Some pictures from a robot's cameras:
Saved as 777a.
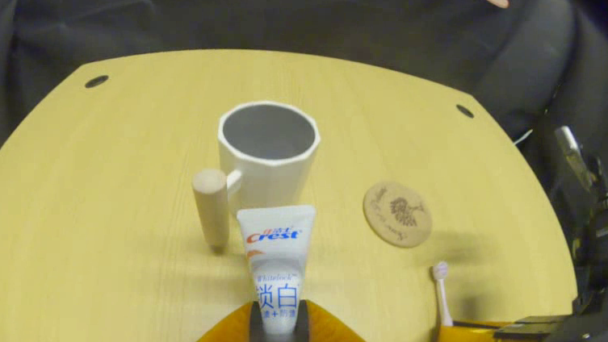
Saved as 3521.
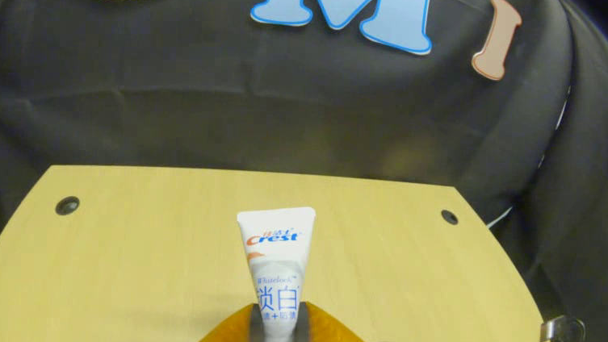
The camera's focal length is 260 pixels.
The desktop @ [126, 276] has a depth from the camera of 27.2 cm.
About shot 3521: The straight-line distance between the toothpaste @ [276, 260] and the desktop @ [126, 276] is 29.7 cm.
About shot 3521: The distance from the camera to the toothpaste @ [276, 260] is 13.5 cm.
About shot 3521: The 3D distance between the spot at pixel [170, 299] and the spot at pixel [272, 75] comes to 49.3 cm.
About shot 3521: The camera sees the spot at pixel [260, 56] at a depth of 46.8 cm.
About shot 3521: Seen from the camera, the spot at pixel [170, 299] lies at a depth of 26.7 cm.
